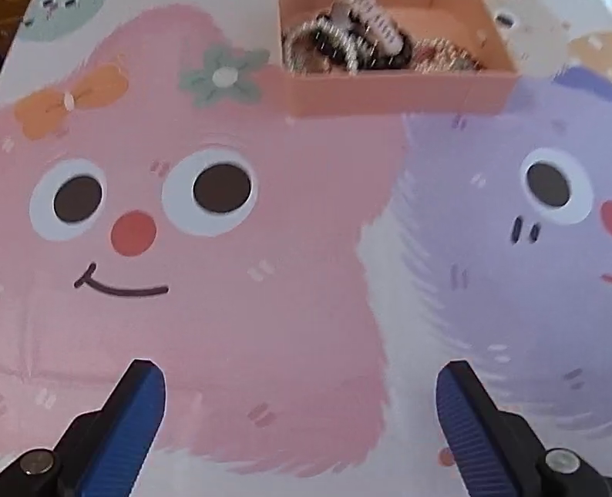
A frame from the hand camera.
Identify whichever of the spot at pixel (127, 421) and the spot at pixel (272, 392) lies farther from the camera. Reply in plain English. The more distant is the spot at pixel (272, 392).
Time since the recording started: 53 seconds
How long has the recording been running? 53 seconds
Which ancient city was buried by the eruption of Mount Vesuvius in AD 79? Pompeii was buried by the eruption of Mount Vesuvius in AD 79.
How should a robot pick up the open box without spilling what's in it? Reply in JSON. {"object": "open box", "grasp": "grip one side wall gently but firmly", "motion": "lift slowly and keep it level", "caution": "do not tilt it, as the contents are loose and there is no lid on it"}
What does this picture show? A gripper's two fingers are over a surface printed with fluffy pink and purple cartoon characters, with an open pinkish-orange box of bracelets or beaded jewellery at the top.
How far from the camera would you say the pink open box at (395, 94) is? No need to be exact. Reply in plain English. Approximately 0.33m.
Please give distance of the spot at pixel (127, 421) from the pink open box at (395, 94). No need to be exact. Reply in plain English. Around 0.30m.
